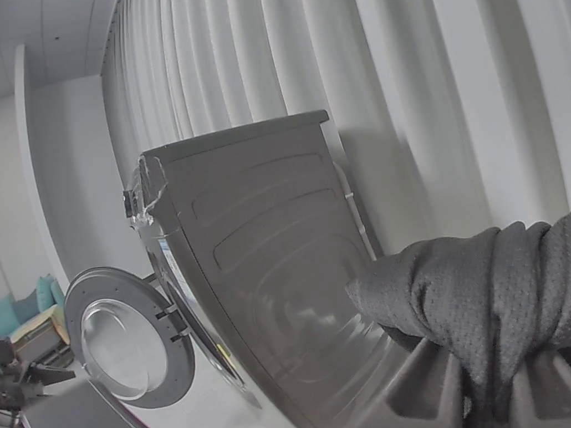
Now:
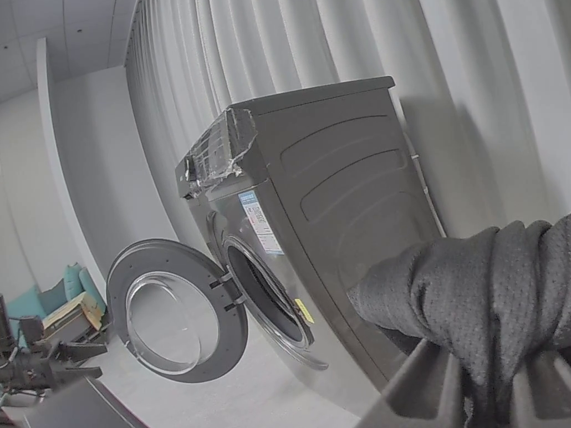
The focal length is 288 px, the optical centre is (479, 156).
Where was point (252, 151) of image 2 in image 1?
[163, 200]
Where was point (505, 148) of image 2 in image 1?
[446, 186]
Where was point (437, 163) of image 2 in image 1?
[378, 199]
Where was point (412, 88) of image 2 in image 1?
[354, 120]
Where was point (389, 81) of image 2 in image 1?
[323, 116]
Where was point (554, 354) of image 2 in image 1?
on the gripper
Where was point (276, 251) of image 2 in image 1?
[191, 299]
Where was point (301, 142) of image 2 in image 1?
[215, 187]
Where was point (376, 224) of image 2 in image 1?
[300, 270]
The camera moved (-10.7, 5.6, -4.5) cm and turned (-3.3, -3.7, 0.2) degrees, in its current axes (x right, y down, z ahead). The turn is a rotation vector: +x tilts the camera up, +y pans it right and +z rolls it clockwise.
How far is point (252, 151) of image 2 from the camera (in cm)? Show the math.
Same point in image 1: (163, 200)
Lens distortion: too large to triangulate
Estimated depth ≈ 36.3 cm
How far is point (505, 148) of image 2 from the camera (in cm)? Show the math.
Same point in image 1: (446, 186)
Lens distortion: small
Without the rotation = (446, 186) rotated by (3.3, 3.7, -0.2) degrees = (465, 169)
Shift in x = 465 - 505 = -40 px
Pixels from centre = 465 - 479 = -14 px
Depth = (focal length × move right - pixels from centre × move ahead) / shift = (288 × (-10.7) - (-14) × (-4.5)) / (-40) = (-3081.6 - 63) / (-40) = -3144.6 / (-40) = 78.6 cm
